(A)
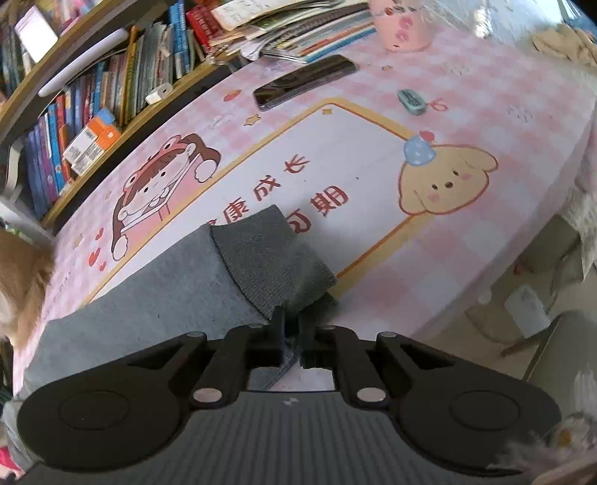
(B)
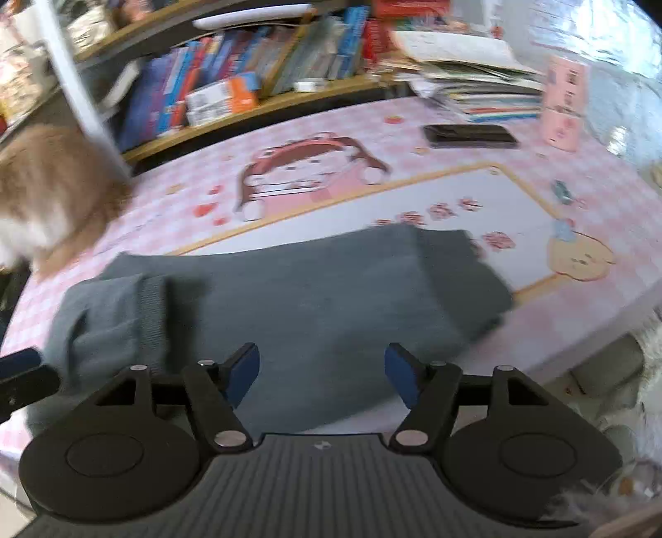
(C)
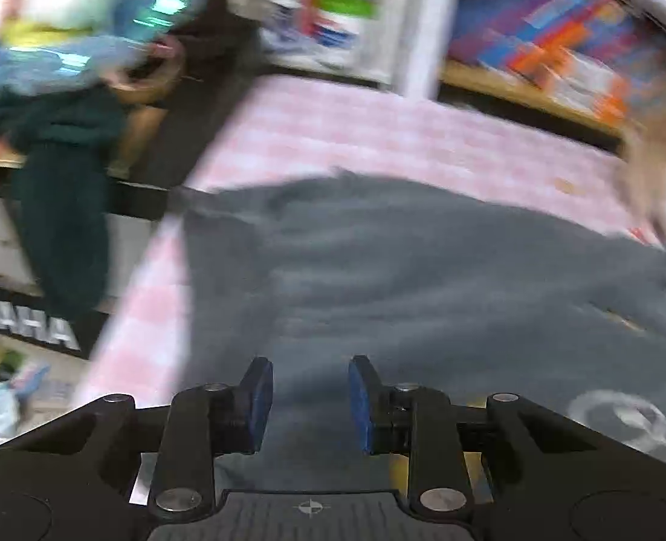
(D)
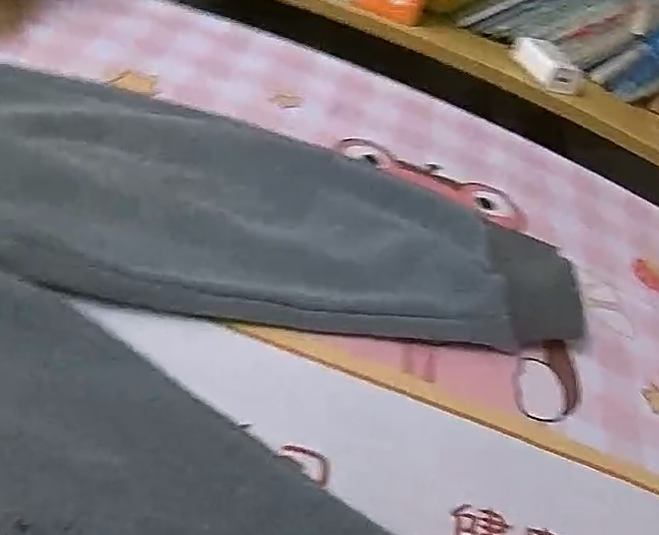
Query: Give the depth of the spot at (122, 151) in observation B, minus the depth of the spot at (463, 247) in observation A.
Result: 44.0 cm
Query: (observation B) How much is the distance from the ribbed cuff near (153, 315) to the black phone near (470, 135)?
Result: 48.9 cm
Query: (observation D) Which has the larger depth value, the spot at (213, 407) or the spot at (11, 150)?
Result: the spot at (11, 150)
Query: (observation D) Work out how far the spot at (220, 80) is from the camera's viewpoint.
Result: 53.9 cm
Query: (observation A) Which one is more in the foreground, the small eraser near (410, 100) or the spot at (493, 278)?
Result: the spot at (493, 278)
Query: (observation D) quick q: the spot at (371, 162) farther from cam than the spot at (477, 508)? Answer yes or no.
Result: yes
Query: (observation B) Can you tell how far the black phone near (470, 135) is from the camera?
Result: 41.4 cm
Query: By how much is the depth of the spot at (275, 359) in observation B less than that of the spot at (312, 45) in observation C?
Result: 37.8 cm
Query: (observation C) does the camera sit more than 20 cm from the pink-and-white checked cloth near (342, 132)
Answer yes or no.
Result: yes
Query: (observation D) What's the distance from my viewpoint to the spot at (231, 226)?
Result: 39.1 cm
